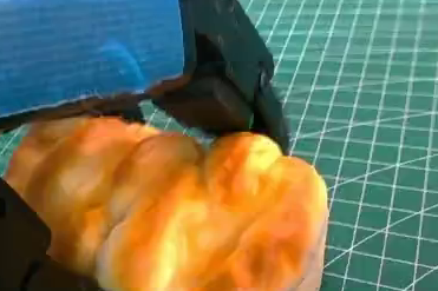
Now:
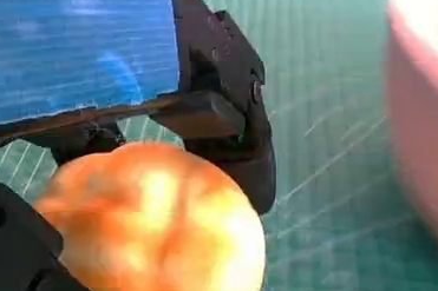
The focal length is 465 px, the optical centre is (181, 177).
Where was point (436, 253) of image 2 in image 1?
out of view
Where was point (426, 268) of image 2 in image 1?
out of view
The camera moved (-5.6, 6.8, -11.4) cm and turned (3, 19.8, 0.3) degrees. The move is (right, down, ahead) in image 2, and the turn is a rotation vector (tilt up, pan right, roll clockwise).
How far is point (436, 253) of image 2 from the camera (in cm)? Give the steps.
In image 1: out of view, so can't triangulate
Depth by eye ≈ 19.9 cm
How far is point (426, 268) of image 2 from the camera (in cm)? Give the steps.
In image 1: out of view, so can't triangulate
Depth by eye ≈ 19.5 cm
